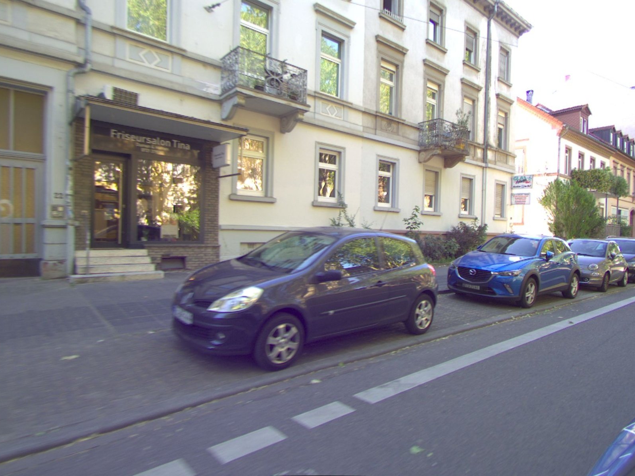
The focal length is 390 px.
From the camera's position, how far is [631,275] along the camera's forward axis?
1304cm

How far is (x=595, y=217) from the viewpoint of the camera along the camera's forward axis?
951 inches

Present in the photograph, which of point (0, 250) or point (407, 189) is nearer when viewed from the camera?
point (0, 250)

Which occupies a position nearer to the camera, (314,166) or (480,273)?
(480,273)

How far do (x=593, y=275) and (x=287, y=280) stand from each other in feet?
35.3

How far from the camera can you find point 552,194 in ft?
83.7

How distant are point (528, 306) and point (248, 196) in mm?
7371

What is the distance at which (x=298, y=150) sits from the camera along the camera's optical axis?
39.9 ft

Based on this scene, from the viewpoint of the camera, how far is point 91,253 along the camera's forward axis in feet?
28.1

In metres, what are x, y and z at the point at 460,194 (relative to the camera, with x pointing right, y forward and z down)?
(6.56, 18.05, -1.92)

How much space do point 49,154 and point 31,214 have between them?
1230 millimetres

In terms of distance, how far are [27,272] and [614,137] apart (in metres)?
41.8

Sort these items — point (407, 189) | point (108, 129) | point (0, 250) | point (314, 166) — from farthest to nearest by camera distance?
1. point (407, 189)
2. point (314, 166)
3. point (108, 129)
4. point (0, 250)

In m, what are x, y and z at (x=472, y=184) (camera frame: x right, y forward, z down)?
(7.51, 18.98, -2.50)

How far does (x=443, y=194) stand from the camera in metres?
17.2

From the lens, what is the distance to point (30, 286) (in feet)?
23.8

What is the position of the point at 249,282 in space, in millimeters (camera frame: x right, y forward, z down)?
(-700, 4083, 445)

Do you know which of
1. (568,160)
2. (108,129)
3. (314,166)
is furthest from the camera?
(568,160)

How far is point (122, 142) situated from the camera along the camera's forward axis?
8964 mm

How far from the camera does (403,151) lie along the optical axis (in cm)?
1538

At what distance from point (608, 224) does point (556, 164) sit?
6.49 meters

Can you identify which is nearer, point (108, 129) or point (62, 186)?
point (62, 186)

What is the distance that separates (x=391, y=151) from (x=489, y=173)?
7.18 meters
